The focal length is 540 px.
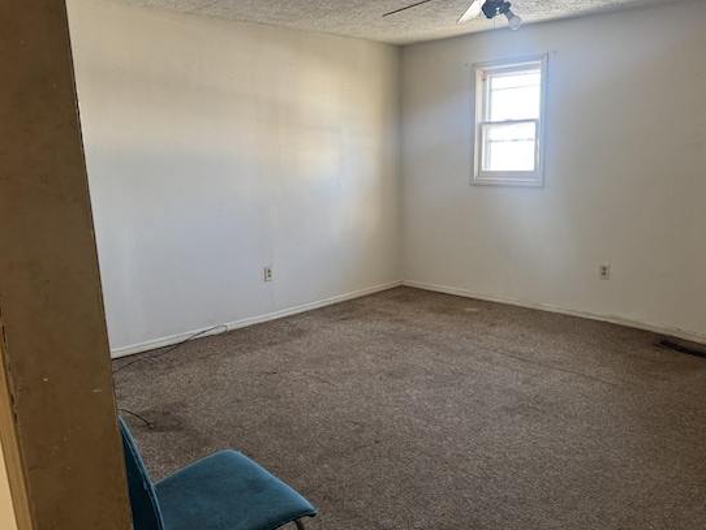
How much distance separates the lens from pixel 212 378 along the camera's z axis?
3473 mm

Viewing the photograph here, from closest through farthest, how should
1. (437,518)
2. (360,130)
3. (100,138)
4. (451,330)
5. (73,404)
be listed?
(73,404), (437,518), (100,138), (451,330), (360,130)

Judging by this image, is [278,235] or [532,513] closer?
[532,513]

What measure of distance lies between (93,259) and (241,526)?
35.3 inches

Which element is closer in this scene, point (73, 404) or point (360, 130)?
point (73, 404)

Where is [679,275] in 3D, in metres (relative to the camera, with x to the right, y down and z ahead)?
(2.38, 0.08, 3.89)

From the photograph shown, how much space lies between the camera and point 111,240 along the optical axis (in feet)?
12.1

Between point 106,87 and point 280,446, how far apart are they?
8.32 ft

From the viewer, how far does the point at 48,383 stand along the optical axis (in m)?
0.74

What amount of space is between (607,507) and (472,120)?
11.9ft

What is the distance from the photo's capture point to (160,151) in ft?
12.6

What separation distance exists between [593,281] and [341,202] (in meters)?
2.30

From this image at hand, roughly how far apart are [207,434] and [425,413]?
3.71ft

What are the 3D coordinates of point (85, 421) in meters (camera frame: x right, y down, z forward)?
(-0.37, 0.22, 0.78)

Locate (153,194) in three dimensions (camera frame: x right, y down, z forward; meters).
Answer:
(-1.40, -0.50, 3.86)

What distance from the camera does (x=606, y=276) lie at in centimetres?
430

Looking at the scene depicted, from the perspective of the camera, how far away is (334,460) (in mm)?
2523

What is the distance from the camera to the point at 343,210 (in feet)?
16.8

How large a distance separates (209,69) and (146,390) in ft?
7.52

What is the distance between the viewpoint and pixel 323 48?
4.70 m

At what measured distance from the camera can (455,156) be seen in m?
5.11

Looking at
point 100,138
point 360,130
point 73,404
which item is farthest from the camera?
point 360,130
